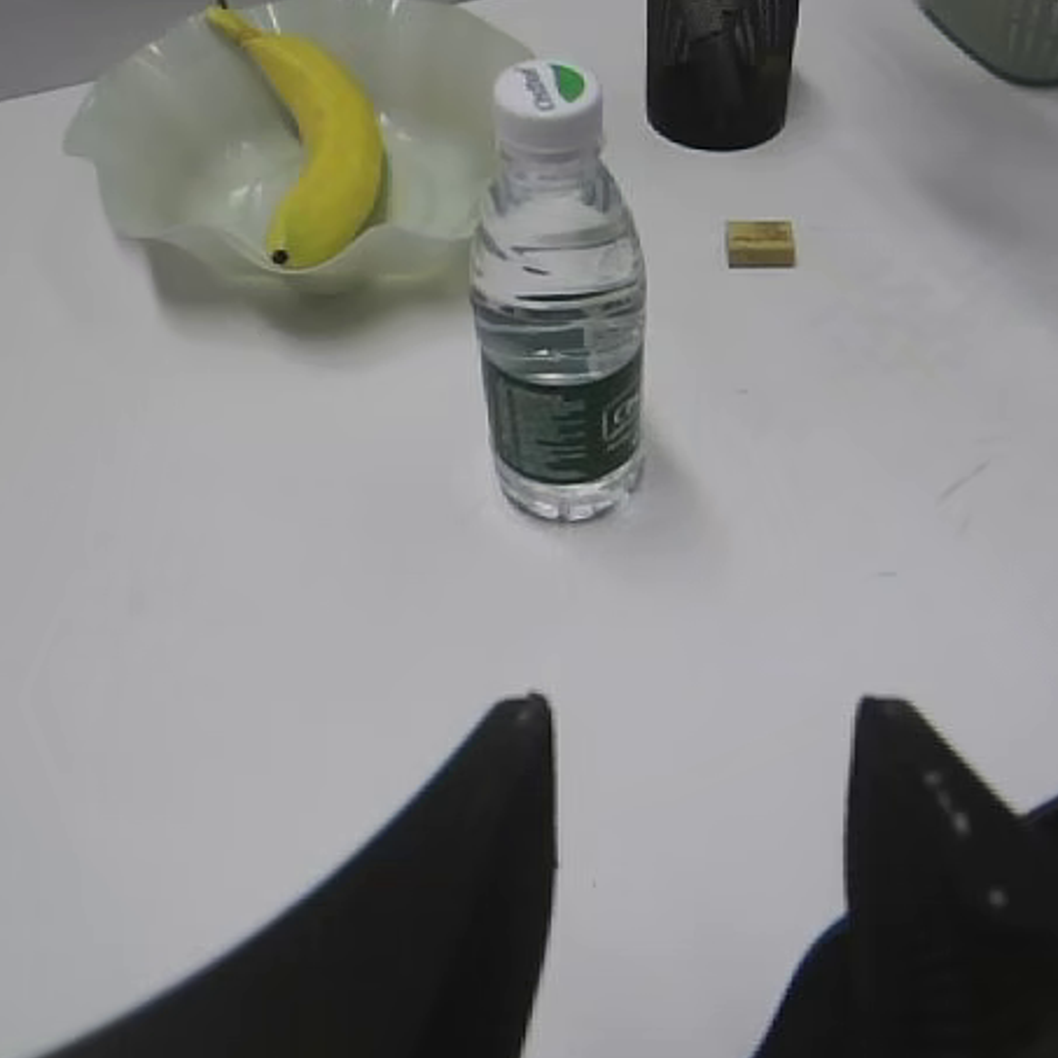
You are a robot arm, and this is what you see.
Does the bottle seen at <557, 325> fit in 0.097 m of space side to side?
yes
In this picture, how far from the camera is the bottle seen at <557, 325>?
The camera is 36.7 cm from the bottle seen at <557, 325>.
